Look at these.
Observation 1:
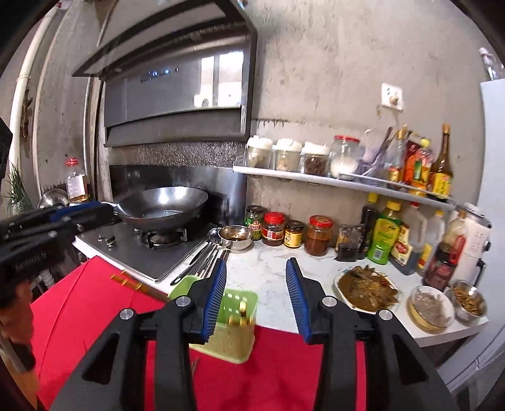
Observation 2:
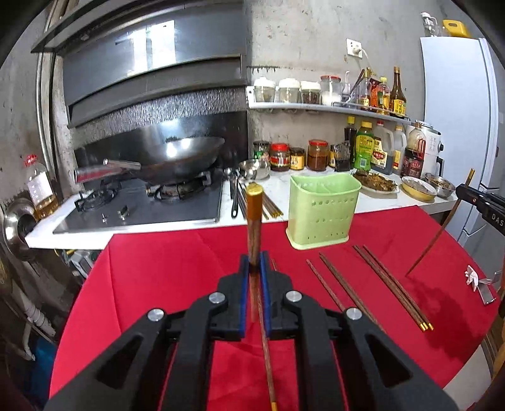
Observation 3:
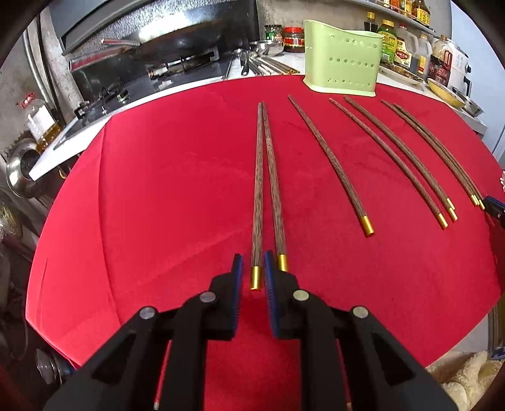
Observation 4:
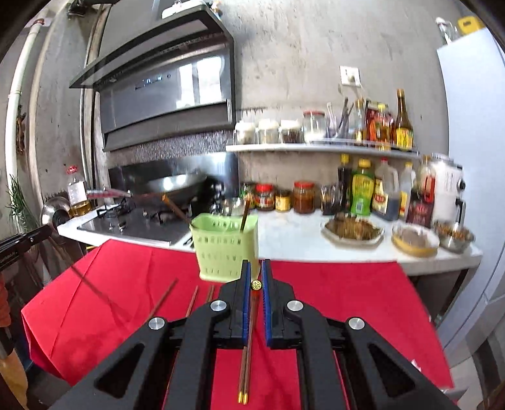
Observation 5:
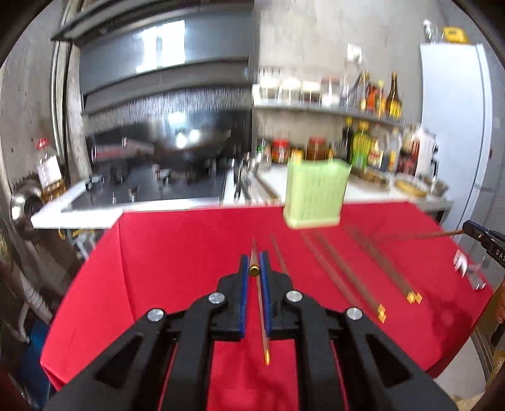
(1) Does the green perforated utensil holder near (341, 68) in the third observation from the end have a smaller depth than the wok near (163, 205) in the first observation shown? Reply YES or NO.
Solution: YES
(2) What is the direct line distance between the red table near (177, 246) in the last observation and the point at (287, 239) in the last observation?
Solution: about 235 mm
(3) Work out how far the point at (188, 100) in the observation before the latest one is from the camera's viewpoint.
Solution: about 806 mm
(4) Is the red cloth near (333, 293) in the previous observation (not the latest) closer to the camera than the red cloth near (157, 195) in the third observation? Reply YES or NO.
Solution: NO
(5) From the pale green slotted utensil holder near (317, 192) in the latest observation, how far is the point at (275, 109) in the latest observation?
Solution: about 581 mm
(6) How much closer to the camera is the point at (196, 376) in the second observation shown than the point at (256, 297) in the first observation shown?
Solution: 263 mm
